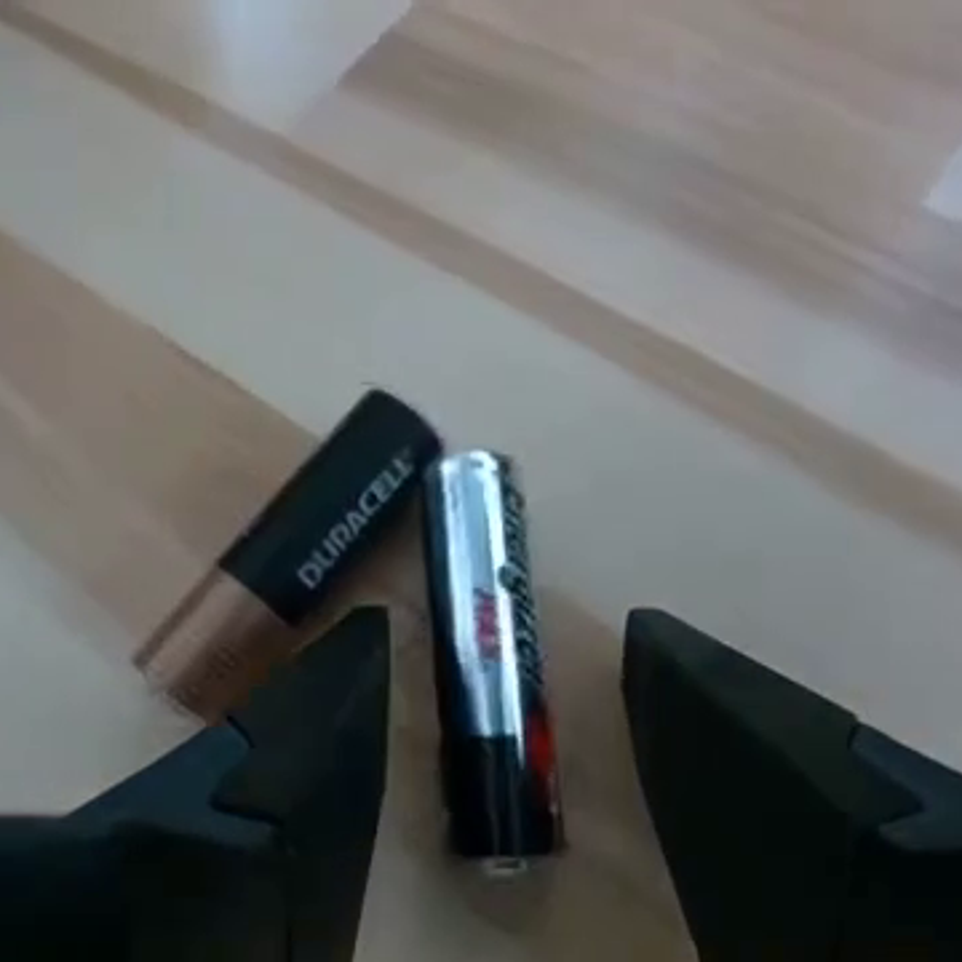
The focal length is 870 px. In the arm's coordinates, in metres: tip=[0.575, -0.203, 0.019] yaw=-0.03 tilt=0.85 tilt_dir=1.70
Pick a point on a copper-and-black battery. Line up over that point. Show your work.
Copper-and-black battery: pixel (292, 557)
Going straight down, the gripper lands at: (507, 640)
Error right in the picture ≈ -0.024 m
Error up in the picture ≈ 0.008 m
Picture right, in the arm's axes = (cos(yaw), sin(yaw)) = (cos(-0.03), sin(-0.03)) = (1.000, -0.030)
Picture up, in the arm's axes = (-sin(yaw), cos(yaw)) = (0.030, 1.000)
Move = error right * picture right + error up * picture up = -0.024 * (1.000, -0.030) + 0.008 * (0.030, 1.000) = (-0.024, 0.009) m
Target = tip + move = (0.575, -0.203) + (-0.024, 0.009) = (0.551, -0.194) m
Distance to move = sqrt((-0.024)^2 + 0.009^2) = 0.026 m
Lined up before the move (within 0.02 m)? 0.026 >= 0.02, so no
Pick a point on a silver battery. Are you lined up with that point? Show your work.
Silver battery: pixel (485, 650)
Going straight down, the gripper lands at: (507, 640)
Error right in the picture ≈ -0.002 m
Error up in the picture ≈ -0.003 m
Picture right, in the arm's axes = (cos(yaw), sin(yaw)) = (cos(-0.03), sin(-0.03)) = (1.000, -0.030)
Picture up, in the arm's axes = (-sin(yaw), cos(yaw)) = (0.030, 1.000)
Move = error right * picture right + error up * picture up = -0.002 * (1.000, -0.030) + (-0.003) * (0.030, 1.000) = (-0.002, -0.003) m
Target = tip + move = (0.575, -0.203) + (-0.002, -0.003) = (0.573, -0.206) m
Distance to move = sqrt((-0.002)^2 + (-0.003)^2) = 0.004 m
Lined up (within 0.02 m)? 0.004 < 0.02, so yes
